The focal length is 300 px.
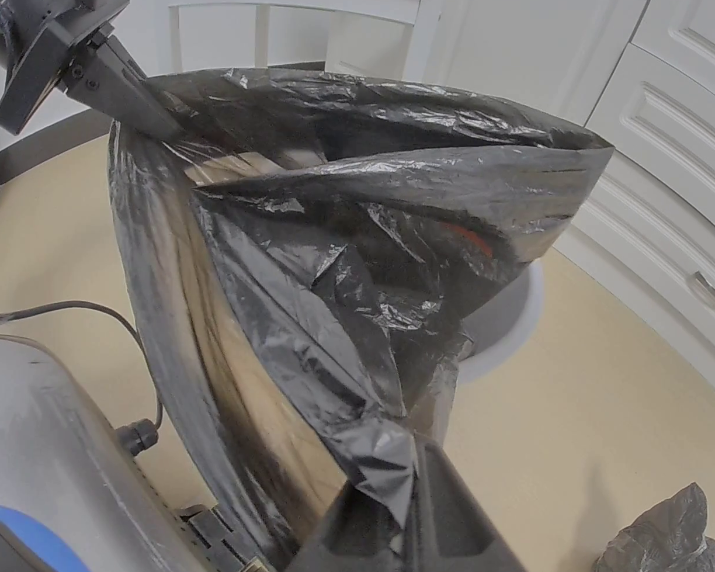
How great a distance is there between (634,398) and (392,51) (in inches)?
37.18

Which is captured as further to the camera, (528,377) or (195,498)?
(528,377)

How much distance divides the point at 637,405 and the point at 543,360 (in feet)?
0.689

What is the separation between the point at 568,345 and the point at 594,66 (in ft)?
1.661

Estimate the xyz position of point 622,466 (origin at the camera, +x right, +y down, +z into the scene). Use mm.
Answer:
(387, 277, 306)

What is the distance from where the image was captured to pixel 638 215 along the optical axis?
418mm

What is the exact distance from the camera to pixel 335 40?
2.557ft

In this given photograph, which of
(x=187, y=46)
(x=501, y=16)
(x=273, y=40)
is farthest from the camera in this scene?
(x=273, y=40)

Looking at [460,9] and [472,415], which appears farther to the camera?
[460,9]

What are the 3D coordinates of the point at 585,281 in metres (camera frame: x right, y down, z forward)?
(0.497, -0.009, 0.551)

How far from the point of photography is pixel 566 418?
359mm

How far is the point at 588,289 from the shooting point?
536 mm

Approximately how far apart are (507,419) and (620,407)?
0.761ft

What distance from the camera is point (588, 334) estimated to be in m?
0.459

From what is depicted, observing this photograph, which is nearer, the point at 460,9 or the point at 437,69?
the point at 460,9

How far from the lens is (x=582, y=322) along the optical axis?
47.7 centimetres

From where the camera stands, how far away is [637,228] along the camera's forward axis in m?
0.429

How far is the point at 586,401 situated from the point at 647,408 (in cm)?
15.4

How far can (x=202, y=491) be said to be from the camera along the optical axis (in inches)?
10.89

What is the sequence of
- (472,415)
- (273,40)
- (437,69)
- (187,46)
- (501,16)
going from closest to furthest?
1. (472,415)
2. (501,16)
3. (437,69)
4. (187,46)
5. (273,40)

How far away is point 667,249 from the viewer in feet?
1.288

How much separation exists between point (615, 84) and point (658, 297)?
0.434 meters

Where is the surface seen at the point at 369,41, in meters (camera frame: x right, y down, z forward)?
(0.014, -0.671, 0.693)
